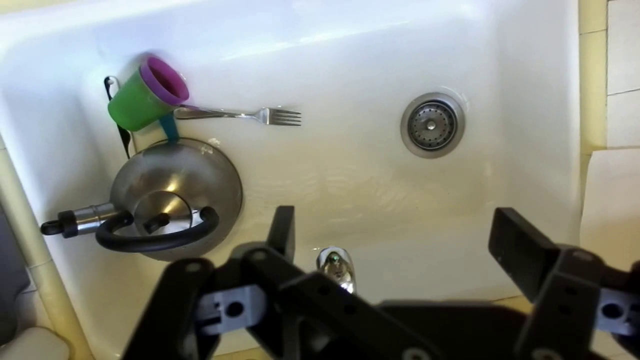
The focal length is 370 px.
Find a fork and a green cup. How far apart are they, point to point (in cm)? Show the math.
Fork: pixel (270, 115), depth: about 60.5 cm
Green cup: pixel (154, 90), depth: about 52.3 cm
Offset in the image plane: about 15.5 cm
Depth offset = 60.5 - 52.3 = 8.2 cm
Distance = sqrt(offset in the image plane^2 + depth offset^2) = sqrt(15.5^2 + 8.2^2) = 17.5 cm
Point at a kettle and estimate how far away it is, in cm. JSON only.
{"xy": [172, 208], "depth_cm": 50.3}
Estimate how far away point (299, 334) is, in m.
0.099
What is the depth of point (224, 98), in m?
0.600
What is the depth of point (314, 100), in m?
0.609
